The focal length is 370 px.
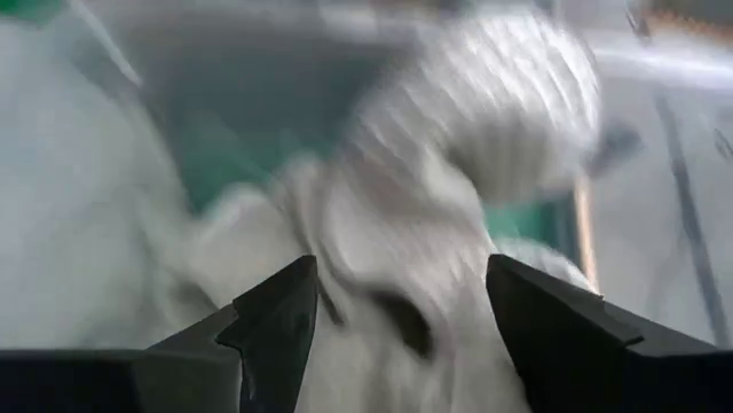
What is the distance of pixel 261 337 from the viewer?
66 mm

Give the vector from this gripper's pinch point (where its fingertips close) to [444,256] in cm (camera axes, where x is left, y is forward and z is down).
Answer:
(-1.4, 1.6, -0.2)

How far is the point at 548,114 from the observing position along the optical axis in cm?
13.6

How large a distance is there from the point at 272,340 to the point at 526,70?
0.125 meters

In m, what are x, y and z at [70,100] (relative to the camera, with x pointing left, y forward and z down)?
(0.158, 0.192, -0.056)

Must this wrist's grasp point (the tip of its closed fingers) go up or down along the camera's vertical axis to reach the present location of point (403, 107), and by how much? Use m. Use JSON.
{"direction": "up", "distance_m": 0.056}

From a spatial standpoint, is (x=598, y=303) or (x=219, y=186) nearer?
(x=598, y=303)

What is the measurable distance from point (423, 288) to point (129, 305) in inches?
6.42

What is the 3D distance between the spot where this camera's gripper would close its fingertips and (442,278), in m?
0.018

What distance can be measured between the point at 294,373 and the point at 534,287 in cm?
5.9

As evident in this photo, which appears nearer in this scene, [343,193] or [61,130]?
[343,193]

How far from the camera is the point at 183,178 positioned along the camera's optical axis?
224mm

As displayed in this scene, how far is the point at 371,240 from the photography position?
131 mm

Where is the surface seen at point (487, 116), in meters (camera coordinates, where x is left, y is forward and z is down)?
(-0.041, 0.132, -0.033)

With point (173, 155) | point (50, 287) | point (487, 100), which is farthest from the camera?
point (173, 155)

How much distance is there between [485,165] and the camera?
5.52 inches

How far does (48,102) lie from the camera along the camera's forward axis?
18.8cm

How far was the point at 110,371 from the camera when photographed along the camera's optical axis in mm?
34

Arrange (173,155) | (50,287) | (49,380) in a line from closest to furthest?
(49,380), (50,287), (173,155)

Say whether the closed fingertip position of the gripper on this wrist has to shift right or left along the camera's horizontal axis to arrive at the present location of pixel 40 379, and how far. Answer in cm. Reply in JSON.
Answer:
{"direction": "left", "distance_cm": 4.1}

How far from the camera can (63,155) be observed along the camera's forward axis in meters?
0.186

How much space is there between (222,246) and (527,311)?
4.52 inches

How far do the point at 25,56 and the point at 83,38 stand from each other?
0.028 meters

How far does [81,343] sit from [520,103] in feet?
0.749

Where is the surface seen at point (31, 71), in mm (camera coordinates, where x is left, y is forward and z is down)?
(172, 186, -69)

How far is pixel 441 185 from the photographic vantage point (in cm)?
13.0

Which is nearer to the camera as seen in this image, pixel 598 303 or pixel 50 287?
pixel 598 303
